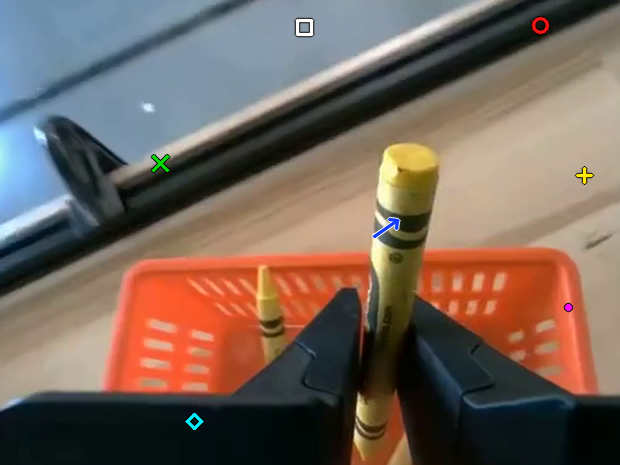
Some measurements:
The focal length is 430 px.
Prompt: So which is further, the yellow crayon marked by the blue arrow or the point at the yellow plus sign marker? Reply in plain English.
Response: That's the point at the yellow plus sign marker.

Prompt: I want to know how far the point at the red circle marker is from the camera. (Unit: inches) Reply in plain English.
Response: Its depth is about 8.6 in.

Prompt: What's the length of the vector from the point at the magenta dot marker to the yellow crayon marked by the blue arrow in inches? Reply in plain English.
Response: Just about 3.4 in.

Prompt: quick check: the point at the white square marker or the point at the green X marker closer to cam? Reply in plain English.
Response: The nearer one is the point at the green X marker.

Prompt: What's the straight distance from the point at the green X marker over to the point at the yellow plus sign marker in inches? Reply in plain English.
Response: I'd say 8.1 in.

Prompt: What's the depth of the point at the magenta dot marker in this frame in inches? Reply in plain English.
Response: Approximately 4.8 in.

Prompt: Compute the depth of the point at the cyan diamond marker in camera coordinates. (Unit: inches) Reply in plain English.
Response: I'd say 1.4 in.

